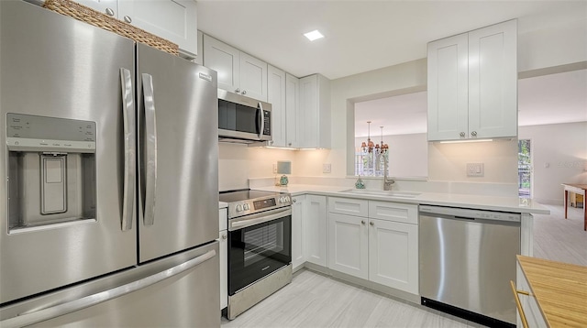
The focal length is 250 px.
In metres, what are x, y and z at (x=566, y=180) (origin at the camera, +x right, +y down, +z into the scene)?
(8.15, 0.48, 7.42)

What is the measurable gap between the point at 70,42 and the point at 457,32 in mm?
2677

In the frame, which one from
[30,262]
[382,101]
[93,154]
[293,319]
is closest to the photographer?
[30,262]

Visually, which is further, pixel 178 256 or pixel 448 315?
pixel 448 315

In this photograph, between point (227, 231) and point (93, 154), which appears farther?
point (227, 231)

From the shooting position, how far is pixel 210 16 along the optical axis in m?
1.92

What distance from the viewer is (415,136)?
9.85 m

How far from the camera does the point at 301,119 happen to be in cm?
323

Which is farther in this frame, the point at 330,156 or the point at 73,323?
the point at 330,156

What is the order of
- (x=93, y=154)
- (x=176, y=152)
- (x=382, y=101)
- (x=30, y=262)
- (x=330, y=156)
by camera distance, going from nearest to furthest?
(x=30, y=262) < (x=93, y=154) < (x=176, y=152) < (x=330, y=156) < (x=382, y=101)

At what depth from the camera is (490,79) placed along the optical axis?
6.86 feet

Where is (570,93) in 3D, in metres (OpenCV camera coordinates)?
(4.70, -1.19, 4.21)

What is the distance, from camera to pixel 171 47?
1.46 metres

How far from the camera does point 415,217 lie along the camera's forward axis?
7.00 ft

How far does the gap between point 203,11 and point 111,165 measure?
1.42m

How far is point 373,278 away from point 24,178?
8.18 ft

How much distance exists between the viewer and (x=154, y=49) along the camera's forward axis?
121cm

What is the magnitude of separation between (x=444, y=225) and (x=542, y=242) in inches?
135

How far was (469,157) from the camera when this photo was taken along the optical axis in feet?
8.13

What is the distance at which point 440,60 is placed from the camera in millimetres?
2295

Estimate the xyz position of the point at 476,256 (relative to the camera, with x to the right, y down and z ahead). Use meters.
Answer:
(1.38, 0.70, 1.88)

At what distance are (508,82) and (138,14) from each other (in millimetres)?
2733

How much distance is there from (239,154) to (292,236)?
1.09m
